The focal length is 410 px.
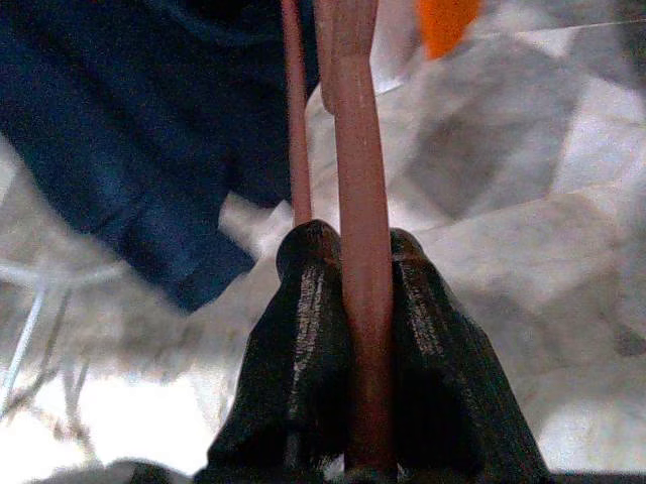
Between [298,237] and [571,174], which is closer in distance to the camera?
[298,237]

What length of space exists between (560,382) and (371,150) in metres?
0.74

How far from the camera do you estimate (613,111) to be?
813 mm

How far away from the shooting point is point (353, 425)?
62 millimetres

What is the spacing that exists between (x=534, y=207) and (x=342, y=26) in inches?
31.85

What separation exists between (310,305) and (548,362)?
2.435ft

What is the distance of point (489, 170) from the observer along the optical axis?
2.752ft

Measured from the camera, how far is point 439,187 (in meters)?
0.85

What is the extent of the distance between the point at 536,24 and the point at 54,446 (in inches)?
54.60

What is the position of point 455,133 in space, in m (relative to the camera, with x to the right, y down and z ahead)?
(0.290, -0.229, 0.891)

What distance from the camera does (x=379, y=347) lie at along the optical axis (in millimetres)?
64

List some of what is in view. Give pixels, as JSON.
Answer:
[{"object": "pink hanger", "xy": [358, 151]}]

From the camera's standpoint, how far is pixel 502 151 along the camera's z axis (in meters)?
0.85

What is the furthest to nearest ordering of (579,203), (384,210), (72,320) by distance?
(72,320) → (579,203) → (384,210)

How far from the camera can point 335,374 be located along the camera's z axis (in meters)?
0.06

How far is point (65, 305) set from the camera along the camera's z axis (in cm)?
98.5

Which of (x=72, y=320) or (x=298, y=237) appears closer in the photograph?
(x=298, y=237)

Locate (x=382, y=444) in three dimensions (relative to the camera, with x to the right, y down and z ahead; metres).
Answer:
(0.009, 0.031, 0.062)
